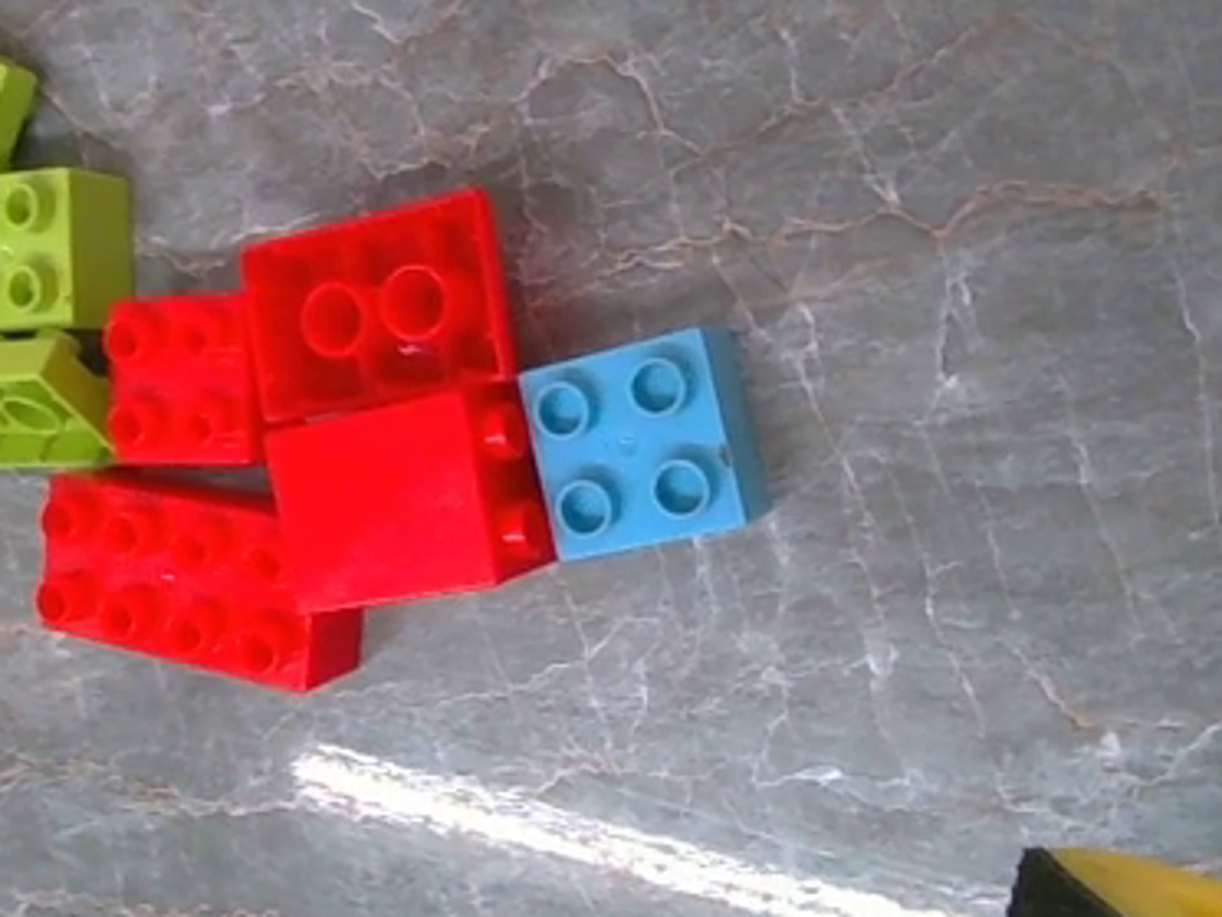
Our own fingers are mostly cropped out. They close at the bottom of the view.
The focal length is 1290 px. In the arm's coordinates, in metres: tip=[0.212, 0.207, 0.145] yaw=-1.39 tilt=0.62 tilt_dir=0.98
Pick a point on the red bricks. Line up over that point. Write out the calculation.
Red bricks: pixel (372, 304)
Where the gripper would land: (833, 609)
Error right in the image ≈ -0.073 m
Error up in the image ≈ 0.051 m
Image right, in the arm's axes = (cos(yaw), sin(yaw)) = (cos(-1.39), sin(-1.39)) = (0.180, -0.984)
Image up, in the arm's axes = (-sin(yaw), cos(yaw)) = (0.984, 0.180)
Move = error right × image right + error up × image up = -0.073 × (0.180, -0.984) + 0.051 × (0.984, 0.180) = (0.037, 0.081) m
New position = tip + move = (0.212, 0.207) + (0.037, 0.081) = (0.249, 0.288) m
Length of the move = √(0.037² + 0.081²) = 0.089 m
Lined up before moving (within 0.02 m)? 0.089 ≥ 0.02, so no
